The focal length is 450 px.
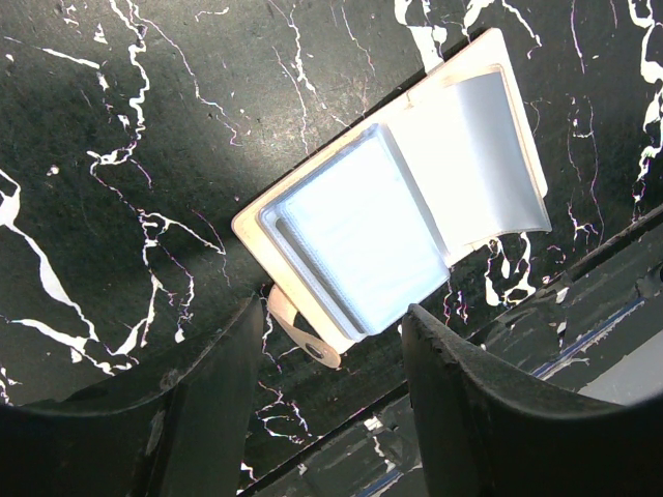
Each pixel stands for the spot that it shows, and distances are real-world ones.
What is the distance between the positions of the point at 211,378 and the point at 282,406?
178mm

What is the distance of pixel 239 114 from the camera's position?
0.614 feet

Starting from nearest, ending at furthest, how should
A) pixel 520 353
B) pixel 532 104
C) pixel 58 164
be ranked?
pixel 58 164 → pixel 532 104 → pixel 520 353

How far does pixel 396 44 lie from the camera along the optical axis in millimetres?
202

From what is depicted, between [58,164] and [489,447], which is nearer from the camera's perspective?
[489,447]

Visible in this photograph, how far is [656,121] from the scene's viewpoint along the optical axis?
0.956 ft

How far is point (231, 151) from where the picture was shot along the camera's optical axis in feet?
0.628

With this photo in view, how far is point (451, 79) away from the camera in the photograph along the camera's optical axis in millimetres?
207

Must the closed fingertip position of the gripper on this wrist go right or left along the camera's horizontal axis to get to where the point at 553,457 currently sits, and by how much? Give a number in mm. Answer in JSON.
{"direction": "right", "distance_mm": 26}

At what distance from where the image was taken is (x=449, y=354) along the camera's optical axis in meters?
0.094

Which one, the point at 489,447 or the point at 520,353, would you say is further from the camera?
the point at 520,353

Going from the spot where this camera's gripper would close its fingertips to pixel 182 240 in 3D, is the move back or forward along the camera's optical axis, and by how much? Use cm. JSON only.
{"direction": "forward", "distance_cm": 4.8}

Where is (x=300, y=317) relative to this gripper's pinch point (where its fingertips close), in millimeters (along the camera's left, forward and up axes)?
(15, 85, -17)

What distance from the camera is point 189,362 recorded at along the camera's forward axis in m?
0.090

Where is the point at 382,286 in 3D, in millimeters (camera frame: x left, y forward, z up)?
(-27, 231, -20)

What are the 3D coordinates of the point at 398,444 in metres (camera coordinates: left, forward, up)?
(-0.048, 0.316, -0.140)

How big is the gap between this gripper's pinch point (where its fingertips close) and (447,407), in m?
0.066

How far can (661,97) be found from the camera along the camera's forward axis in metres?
0.285

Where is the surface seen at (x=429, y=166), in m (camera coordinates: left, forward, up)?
(-0.049, 0.223, 0.041)

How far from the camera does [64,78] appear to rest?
159 mm

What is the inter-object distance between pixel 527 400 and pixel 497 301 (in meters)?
0.244

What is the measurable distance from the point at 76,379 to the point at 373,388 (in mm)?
166

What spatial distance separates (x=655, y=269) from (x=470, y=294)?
0.195 m

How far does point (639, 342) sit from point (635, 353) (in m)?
0.014

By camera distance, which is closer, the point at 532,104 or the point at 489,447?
the point at 489,447

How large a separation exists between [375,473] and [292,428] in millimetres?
94

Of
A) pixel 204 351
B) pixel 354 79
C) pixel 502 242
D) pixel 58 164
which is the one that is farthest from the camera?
pixel 502 242
